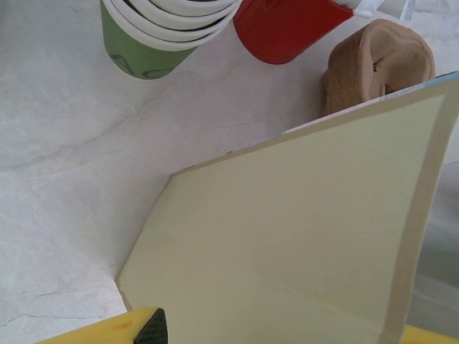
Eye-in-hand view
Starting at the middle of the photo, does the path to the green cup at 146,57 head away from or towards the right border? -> Away from
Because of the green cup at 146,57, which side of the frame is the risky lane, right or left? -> Left
